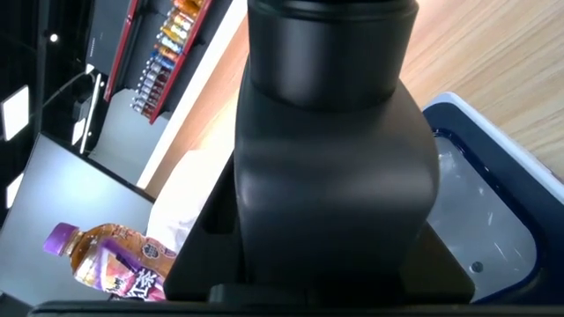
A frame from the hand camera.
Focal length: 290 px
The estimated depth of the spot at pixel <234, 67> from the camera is 370 millimeters.
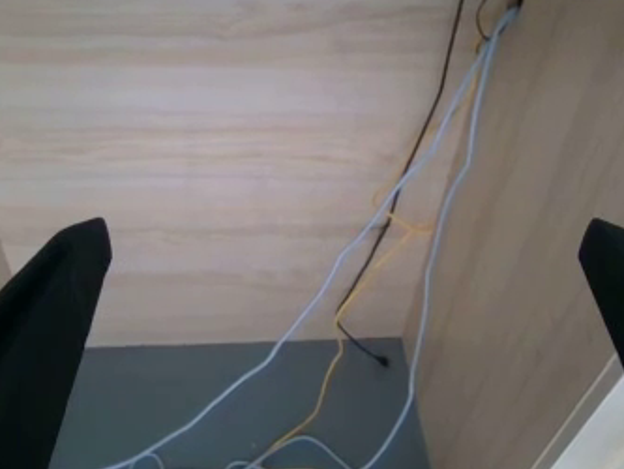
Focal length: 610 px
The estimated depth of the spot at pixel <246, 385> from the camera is 1208 millimeters.
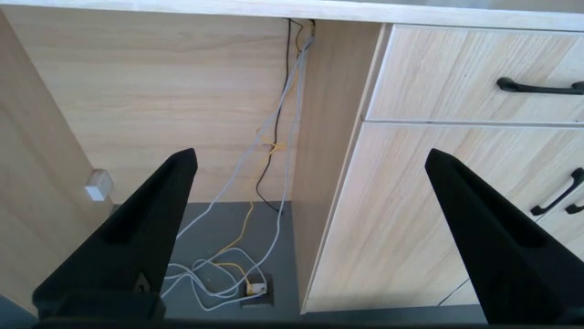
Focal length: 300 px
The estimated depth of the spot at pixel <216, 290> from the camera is 1073 millimeters.
